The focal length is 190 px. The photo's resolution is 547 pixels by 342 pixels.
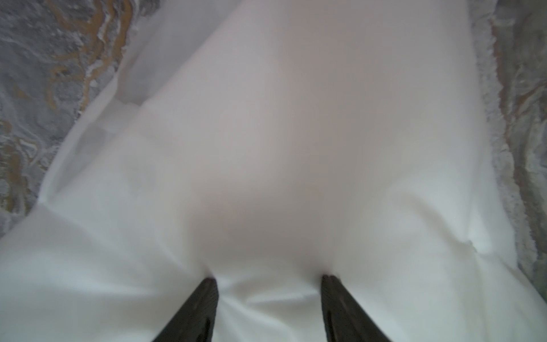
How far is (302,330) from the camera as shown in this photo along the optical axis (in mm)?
105

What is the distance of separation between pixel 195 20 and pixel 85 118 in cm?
6.4

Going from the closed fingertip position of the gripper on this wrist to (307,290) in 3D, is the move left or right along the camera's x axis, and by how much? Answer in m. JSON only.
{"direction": "right", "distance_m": 0.021}

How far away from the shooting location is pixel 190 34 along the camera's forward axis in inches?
3.24

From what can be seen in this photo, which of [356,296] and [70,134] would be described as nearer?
[70,134]

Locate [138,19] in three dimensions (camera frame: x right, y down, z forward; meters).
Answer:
(-0.055, -0.060, 0.080)

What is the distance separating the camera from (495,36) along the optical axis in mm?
96

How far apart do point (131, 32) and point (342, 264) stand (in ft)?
0.482

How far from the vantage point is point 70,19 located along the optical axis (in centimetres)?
7.7

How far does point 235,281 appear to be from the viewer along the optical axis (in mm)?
103

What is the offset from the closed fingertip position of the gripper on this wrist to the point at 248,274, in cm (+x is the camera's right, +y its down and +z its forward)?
(-1.1, 0.1, 0.8)

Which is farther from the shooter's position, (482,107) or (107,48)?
(482,107)

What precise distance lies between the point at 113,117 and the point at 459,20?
0.170 m

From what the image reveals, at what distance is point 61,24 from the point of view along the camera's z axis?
0.078 meters

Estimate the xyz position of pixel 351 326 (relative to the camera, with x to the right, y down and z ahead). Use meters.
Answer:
(0.027, 0.047, 0.062)

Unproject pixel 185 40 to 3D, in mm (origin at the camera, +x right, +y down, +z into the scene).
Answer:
(-37, -54, 83)

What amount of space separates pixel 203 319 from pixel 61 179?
8.8 centimetres

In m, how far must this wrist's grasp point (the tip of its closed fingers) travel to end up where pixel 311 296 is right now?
0.030

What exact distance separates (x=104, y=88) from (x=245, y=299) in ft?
0.385

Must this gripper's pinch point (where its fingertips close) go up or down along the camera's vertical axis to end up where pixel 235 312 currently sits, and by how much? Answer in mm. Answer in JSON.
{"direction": "down", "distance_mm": 21}

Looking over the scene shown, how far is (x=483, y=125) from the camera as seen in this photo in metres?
0.105

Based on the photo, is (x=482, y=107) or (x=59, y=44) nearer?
(x=59, y=44)

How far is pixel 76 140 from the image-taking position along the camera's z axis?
0.087 meters

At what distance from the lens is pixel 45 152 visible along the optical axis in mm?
87
